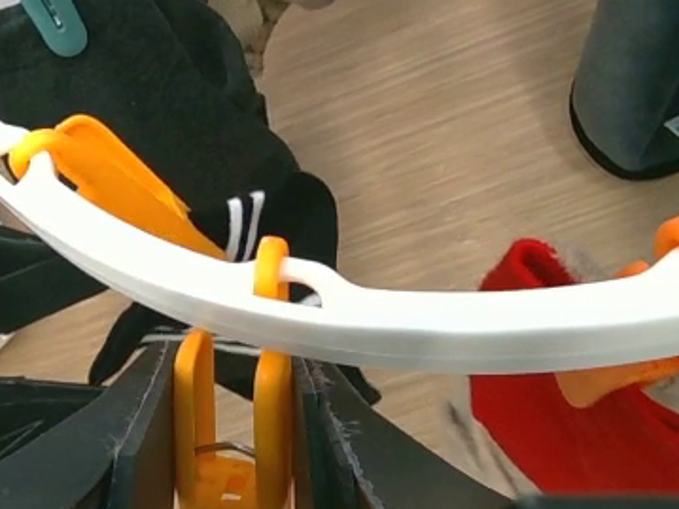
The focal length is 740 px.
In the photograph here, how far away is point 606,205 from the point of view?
1.842 ft

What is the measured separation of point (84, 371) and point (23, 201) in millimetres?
481

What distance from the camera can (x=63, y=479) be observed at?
0.076 m

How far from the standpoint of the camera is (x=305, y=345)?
4.85 inches

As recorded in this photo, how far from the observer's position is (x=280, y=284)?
0.125 metres

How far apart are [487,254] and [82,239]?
1.510 ft

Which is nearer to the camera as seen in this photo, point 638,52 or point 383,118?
point 638,52

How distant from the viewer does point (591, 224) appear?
0.557 metres

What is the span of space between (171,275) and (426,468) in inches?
2.22

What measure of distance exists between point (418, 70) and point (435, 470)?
0.587m

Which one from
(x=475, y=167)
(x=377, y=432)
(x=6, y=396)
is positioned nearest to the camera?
(x=377, y=432)

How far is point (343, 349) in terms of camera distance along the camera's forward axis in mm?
123

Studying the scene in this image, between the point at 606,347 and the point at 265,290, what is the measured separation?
5.5cm

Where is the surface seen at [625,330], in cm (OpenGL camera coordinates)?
(4.4, -1.2, -12.2)

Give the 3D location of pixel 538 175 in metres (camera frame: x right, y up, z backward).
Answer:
(0.147, 0.059, -0.581)

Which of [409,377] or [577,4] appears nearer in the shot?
[409,377]

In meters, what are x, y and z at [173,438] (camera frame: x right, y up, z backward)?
(-0.028, -0.031, -0.121)

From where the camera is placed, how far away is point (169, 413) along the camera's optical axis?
0.381 ft

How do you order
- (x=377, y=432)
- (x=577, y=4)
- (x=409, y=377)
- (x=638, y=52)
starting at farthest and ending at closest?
(x=577, y=4) → (x=409, y=377) → (x=638, y=52) → (x=377, y=432)

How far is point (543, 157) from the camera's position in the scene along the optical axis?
1.923 feet

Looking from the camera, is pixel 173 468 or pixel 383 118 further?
pixel 383 118

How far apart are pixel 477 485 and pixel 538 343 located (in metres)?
0.043

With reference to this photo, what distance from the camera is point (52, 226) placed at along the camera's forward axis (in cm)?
12.8
